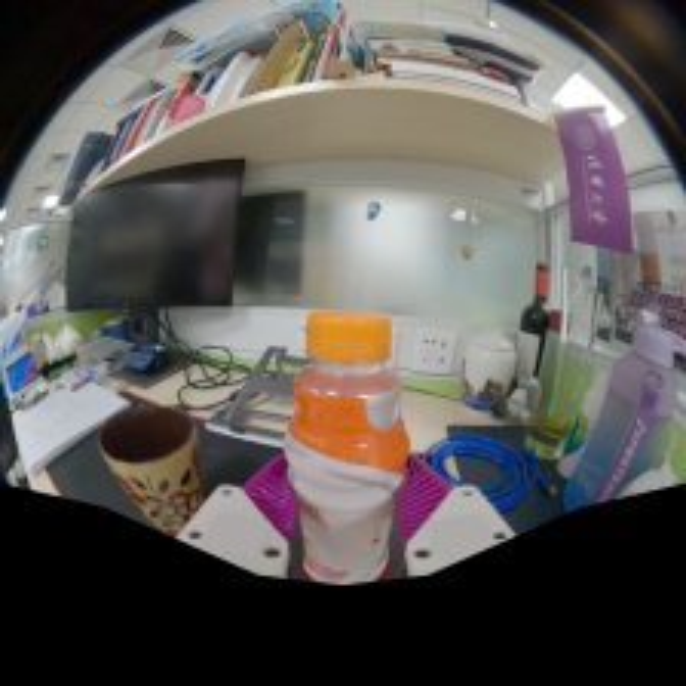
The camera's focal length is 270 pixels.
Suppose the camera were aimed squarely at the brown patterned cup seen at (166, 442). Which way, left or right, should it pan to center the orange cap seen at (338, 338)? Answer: right
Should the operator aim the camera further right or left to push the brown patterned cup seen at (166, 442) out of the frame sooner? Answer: right
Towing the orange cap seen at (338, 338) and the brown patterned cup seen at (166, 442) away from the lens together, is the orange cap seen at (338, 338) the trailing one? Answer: yes
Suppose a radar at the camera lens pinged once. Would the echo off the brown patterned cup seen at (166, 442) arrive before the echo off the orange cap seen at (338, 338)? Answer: no
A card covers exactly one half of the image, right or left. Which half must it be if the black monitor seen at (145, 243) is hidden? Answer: left
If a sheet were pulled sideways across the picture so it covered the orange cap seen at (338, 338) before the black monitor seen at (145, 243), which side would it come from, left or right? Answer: right
